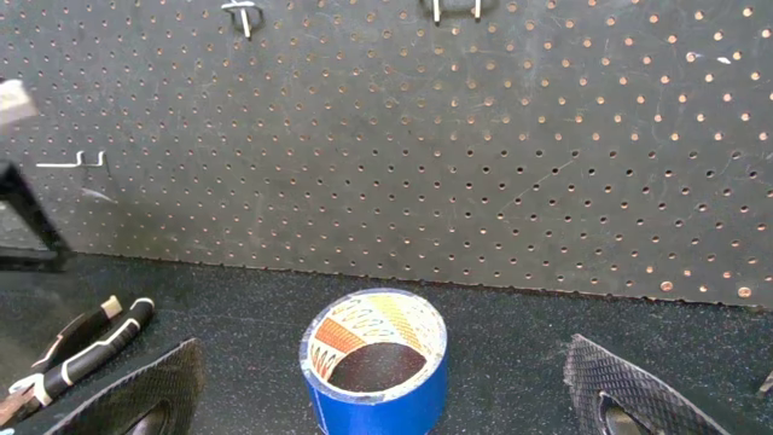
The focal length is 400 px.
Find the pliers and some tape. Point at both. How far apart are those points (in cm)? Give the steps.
Pliers: pixel (83, 344), depth ≈ 32.2 cm
Tape: pixel (416, 387), depth ≈ 20.7 cm
Offset in the image plane ≈ 26.4 cm
Depth offset = 32.2 - 20.7 = 11.5 cm
Straight-line distance = √(offset in the image plane² + depth offset²) = √(26.4² + 11.5²) = 28.8 cm
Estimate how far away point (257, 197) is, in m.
0.368
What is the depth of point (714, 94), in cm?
25.5
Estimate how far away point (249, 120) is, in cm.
34.2
